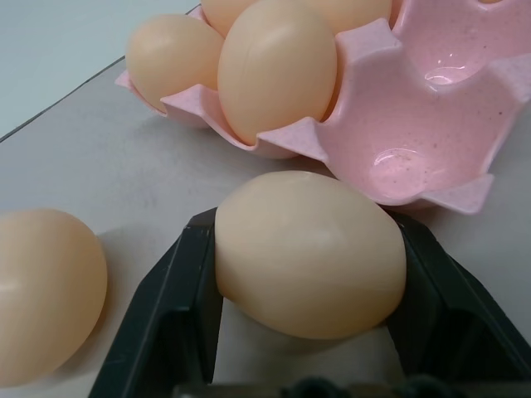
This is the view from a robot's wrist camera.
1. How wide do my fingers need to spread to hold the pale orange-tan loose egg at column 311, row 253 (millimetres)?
41 mm
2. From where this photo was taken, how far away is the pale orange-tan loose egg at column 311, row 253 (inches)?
2.5 in
